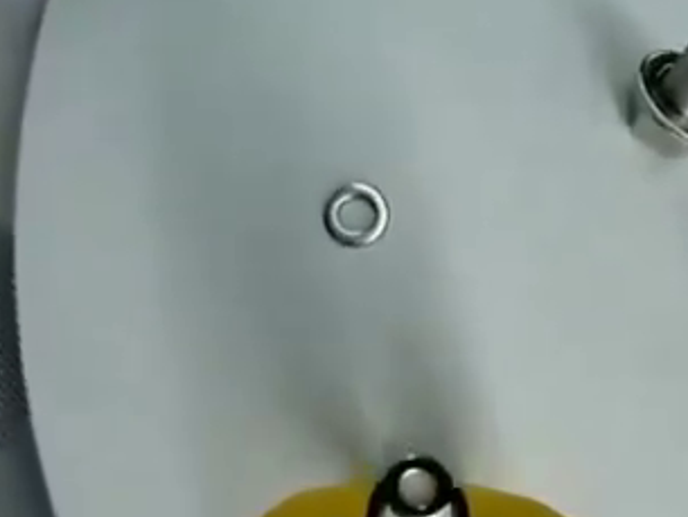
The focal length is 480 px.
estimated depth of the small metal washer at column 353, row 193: 14 centimeters
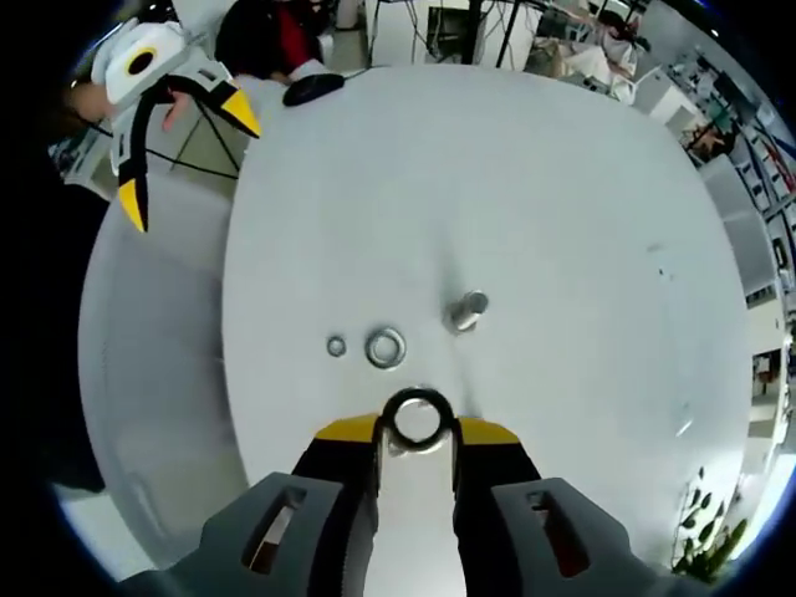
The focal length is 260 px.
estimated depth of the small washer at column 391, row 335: 23 centimeters
